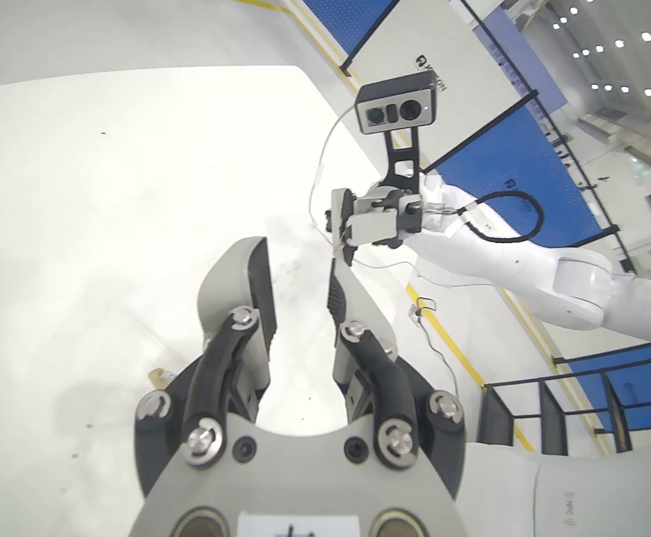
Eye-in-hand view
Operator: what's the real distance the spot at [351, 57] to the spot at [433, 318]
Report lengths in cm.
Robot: ~267.9 cm
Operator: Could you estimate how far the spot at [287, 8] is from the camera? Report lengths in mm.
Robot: ~2499 mm
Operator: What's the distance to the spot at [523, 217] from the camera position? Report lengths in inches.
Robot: ~110.9 in
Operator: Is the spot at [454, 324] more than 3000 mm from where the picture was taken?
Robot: no
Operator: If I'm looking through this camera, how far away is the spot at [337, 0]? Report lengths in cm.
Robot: ~241.4 cm
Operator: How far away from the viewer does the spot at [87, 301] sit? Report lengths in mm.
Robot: ~226 mm
